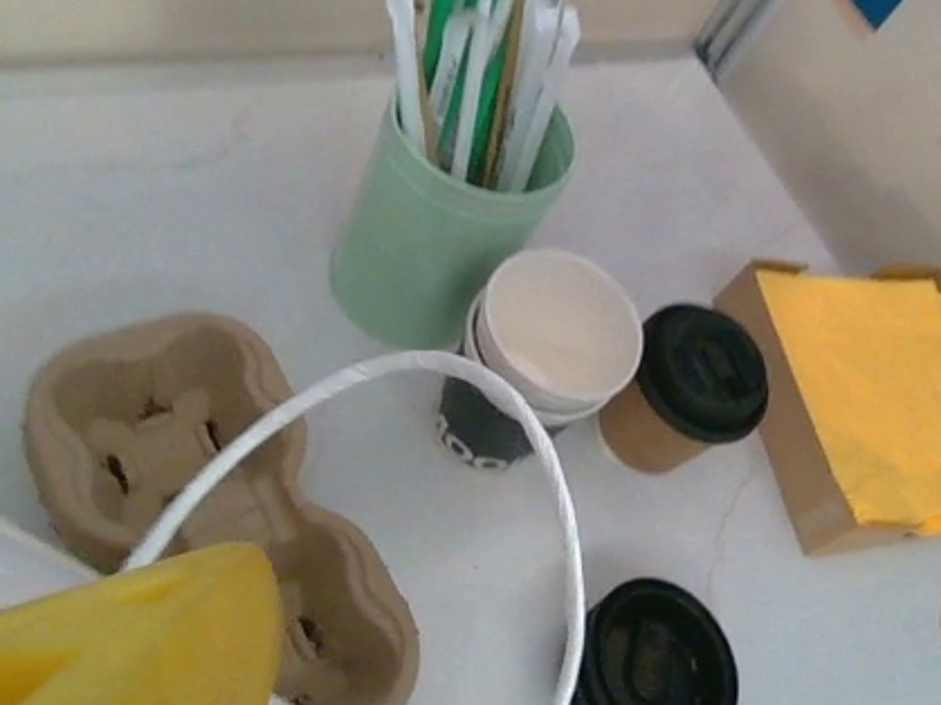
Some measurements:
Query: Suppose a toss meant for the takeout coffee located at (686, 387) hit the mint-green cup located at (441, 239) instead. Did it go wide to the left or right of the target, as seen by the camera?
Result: left
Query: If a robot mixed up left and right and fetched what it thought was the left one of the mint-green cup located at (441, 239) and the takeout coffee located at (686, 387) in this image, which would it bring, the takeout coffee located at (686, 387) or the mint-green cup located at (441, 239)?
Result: the takeout coffee
